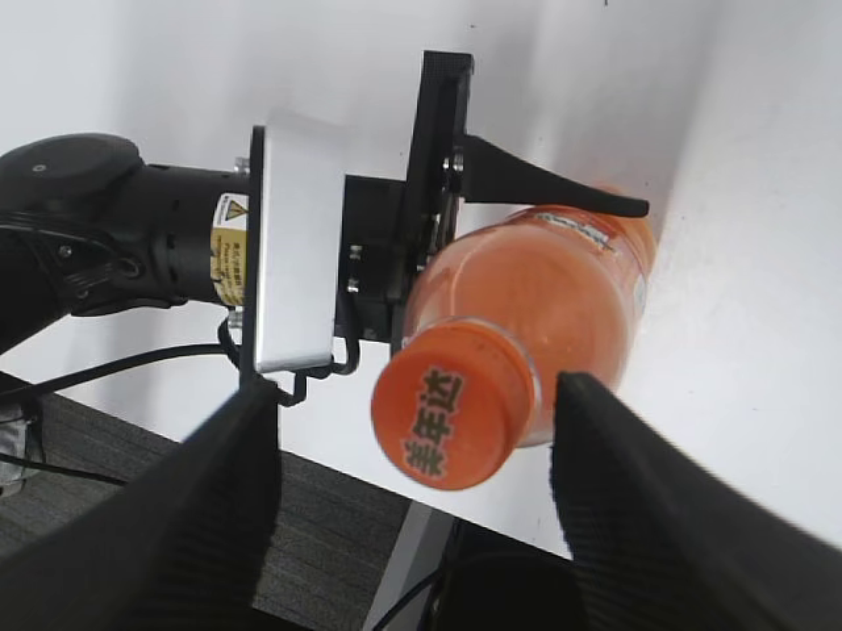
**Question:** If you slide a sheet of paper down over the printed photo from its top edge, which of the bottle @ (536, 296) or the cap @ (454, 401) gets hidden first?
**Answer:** the bottle

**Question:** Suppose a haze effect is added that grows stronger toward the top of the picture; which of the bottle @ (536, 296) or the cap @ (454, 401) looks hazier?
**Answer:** the bottle

